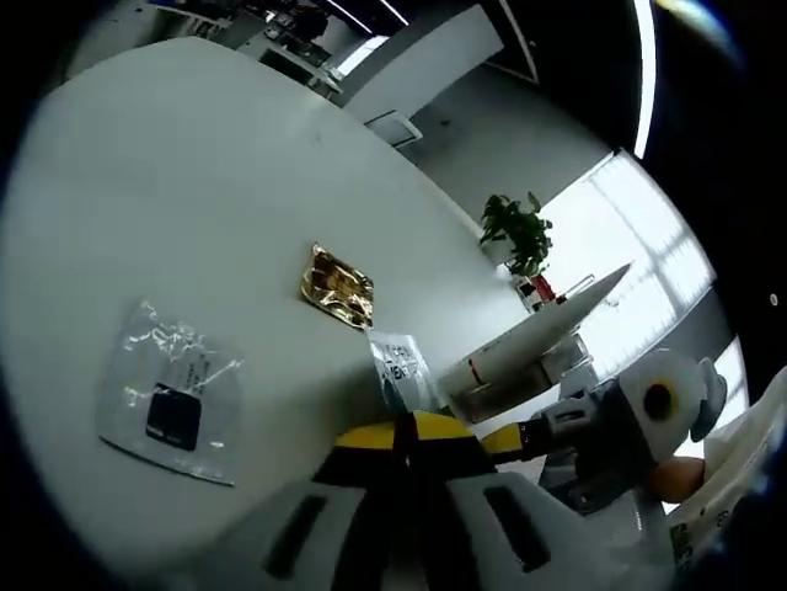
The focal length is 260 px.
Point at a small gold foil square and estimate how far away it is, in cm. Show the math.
Location: (337, 288)
Endpoints: (306, 268), (371, 311)
Apparent size = √((371 - 306)² + (311 - 268)²) = 78 px
Real size ≈ 6.0 cm
Distance from the camera = focal length · real size / apparent size = 260 · 6.0 / 78 = 20.0 cm
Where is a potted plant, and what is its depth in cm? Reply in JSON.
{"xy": [514, 239], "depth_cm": 93.8}
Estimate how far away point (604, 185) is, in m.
1.847
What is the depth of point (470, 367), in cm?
20.4
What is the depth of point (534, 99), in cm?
219.9
